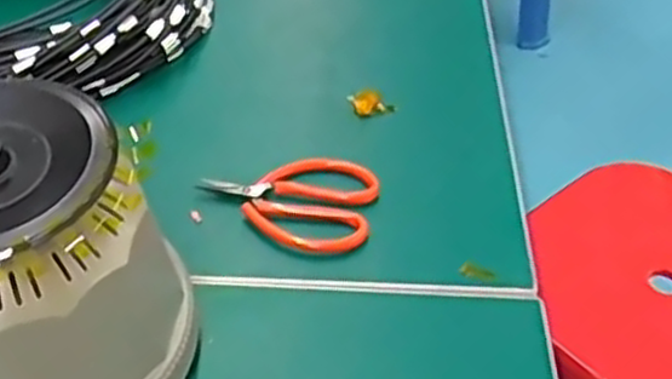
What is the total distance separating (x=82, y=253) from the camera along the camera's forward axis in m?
0.368

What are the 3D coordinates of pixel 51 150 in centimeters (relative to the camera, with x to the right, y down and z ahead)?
(-13.0, -1.8, 38.1)

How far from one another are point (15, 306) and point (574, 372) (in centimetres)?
58.4

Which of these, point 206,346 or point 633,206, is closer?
point 206,346

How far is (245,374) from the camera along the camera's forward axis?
47.1 cm

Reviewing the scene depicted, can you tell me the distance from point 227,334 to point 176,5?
289 mm

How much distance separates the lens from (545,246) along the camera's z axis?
914 mm

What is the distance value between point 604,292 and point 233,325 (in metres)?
0.534

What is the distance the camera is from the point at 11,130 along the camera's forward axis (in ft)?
1.272

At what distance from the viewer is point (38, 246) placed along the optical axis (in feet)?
1.171

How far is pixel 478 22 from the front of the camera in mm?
710

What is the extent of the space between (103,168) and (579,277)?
2.111 feet

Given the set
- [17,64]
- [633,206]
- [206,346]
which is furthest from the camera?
[633,206]

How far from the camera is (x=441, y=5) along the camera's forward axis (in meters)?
0.767

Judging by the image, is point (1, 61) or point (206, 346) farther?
point (1, 61)

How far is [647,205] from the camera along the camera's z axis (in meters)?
0.897

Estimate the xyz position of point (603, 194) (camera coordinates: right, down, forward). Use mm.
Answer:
(269, 4, 904)

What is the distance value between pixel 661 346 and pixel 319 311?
0.535m

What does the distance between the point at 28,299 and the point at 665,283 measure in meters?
0.703

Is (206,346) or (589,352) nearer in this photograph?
(206,346)

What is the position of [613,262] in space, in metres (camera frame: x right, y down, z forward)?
(0.278, 0.073, 0.905)

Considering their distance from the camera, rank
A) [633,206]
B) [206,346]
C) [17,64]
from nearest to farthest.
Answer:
[206,346] → [17,64] → [633,206]

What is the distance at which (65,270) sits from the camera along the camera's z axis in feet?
1.191
